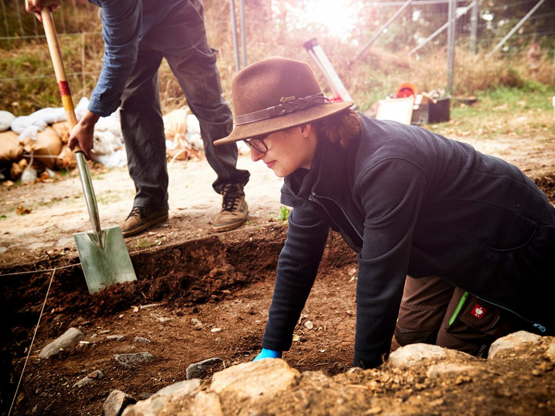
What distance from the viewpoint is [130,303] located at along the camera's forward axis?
8.91 ft

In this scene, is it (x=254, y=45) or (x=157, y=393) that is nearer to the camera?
(x=157, y=393)

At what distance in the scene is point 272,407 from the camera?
109cm

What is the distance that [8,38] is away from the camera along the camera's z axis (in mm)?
7286

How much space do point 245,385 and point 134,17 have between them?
2.11 metres

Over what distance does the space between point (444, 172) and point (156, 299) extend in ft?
6.33

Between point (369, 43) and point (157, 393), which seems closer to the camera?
point (157, 393)

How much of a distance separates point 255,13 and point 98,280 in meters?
8.87

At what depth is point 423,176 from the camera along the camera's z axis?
4.51 feet

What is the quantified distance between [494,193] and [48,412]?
6.39 ft

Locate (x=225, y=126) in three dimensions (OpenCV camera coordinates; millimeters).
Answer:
(-377, -591, 3202)

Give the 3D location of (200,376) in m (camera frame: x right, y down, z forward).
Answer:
(-0.33, 0.72, 1.89)

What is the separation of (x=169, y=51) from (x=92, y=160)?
11.6ft

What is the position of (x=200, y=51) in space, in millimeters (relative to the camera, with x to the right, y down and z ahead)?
(-526, -1076, 3045)

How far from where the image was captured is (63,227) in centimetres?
354

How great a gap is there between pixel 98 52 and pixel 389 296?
339 inches

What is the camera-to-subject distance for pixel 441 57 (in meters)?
10.3

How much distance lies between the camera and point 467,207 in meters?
1.56

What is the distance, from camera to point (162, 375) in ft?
6.53

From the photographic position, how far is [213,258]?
2.99 m

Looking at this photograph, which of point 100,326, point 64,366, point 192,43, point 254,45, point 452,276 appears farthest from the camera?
point 254,45

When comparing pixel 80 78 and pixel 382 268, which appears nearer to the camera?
pixel 382 268

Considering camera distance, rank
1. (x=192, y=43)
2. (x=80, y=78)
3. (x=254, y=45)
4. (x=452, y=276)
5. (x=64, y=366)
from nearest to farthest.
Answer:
1. (x=452, y=276)
2. (x=64, y=366)
3. (x=192, y=43)
4. (x=80, y=78)
5. (x=254, y=45)
